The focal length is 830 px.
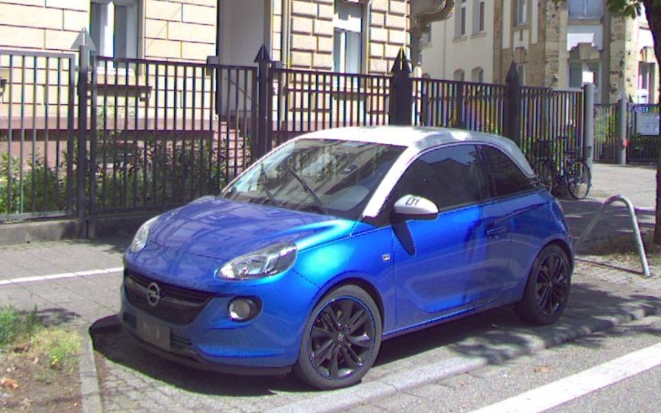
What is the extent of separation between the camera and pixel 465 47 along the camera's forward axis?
3657 cm

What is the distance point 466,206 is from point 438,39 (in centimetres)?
3482

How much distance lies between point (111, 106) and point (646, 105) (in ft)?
73.6

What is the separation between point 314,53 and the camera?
18.8m

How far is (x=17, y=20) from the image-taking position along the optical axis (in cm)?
1408

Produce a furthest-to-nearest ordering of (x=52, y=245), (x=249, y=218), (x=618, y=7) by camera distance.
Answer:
(x=618, y=7), (x=52, y=245), (x=249, y=218)

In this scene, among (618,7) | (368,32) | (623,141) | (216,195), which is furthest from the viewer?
(623,141)

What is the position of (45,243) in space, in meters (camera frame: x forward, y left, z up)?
(8.51, 2.95, -0.37)

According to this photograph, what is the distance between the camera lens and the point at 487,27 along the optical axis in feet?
113

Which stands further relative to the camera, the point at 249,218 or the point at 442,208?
the point at 442,208

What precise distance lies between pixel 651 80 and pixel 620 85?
260 cm

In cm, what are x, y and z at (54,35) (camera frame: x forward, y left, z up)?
(1459, 501, 298)

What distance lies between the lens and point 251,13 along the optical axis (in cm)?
1878

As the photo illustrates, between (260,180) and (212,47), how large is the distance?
1501 centimetres

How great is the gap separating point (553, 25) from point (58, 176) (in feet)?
79.4

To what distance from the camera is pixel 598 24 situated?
1155 inches

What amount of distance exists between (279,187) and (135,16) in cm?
1133

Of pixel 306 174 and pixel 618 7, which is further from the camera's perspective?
pixel 618 7

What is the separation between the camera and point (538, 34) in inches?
1204

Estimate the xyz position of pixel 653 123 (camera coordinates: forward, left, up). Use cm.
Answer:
(2556, -980, 246)

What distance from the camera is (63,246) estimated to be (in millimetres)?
8380

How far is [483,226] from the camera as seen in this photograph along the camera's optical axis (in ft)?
19.2

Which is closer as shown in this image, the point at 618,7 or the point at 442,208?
the point at 442,208
